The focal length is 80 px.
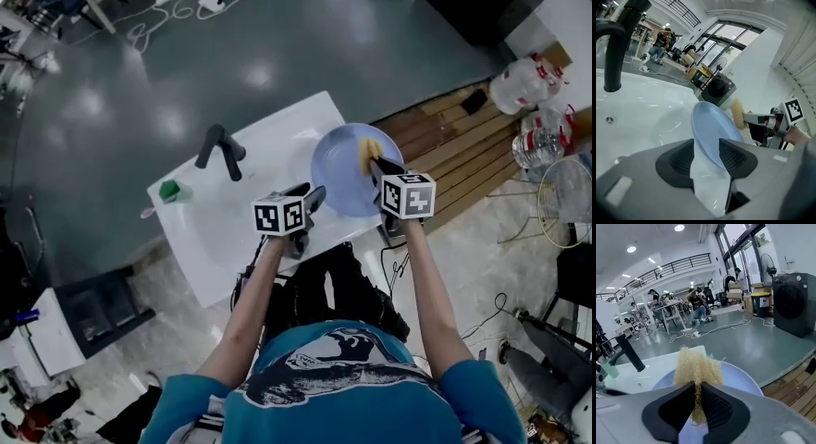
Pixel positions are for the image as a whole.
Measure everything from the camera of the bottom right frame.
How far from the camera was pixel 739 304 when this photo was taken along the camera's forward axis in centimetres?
341.8

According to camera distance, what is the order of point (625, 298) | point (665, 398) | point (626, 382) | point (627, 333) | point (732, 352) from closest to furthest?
1. point (665, 398)
2. point (626, 382)
3. point (732, 352)
4. point (627, 333)
5. point (625, 298)

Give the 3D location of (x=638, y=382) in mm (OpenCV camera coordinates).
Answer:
(-274, 199, 249)

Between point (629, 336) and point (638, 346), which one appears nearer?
point (638, 346)

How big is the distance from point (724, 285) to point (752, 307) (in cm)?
241.2

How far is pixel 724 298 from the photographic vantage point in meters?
4.381

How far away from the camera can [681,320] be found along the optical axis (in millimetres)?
2015

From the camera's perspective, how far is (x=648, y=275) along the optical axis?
14.334ft

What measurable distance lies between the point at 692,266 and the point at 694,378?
6.097 meters

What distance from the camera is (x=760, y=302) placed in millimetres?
1618

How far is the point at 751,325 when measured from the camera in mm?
1522

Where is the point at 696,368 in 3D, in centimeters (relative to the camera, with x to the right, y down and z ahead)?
(-1.1, 4.3, 10.1)

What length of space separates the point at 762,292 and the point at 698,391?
2633 millimetres

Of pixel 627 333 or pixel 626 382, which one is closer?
pixel 626 382

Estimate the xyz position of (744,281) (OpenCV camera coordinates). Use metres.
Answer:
(1.586, -2.131, 3.020)

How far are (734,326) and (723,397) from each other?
5.502 feet

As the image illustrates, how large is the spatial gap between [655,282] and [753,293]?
17.938 ft

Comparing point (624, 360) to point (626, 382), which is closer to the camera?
point (626, 382)

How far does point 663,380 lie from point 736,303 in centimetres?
431.5

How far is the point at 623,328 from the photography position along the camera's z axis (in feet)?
10.409

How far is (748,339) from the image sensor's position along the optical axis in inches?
46.13

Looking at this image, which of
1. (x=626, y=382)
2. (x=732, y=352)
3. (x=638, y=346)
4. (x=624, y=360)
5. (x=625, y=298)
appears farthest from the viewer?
(x=625, y=298)

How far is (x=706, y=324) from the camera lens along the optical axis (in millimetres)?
2121
